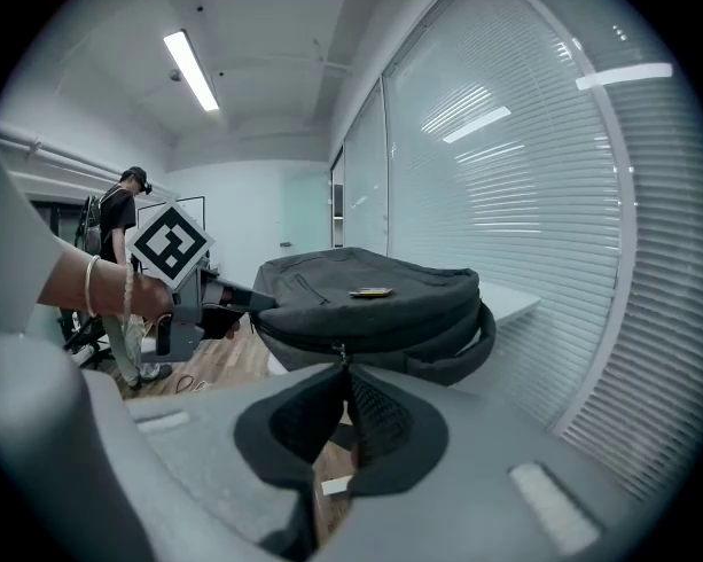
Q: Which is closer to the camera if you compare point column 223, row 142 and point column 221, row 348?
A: Point column 221, row 348
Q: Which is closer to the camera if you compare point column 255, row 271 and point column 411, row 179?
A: Point column 411, row 179
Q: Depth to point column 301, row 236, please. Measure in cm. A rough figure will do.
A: 302 cm
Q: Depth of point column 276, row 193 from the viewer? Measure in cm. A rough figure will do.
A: 274 cm
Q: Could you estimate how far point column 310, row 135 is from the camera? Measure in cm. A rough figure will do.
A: 266 cm
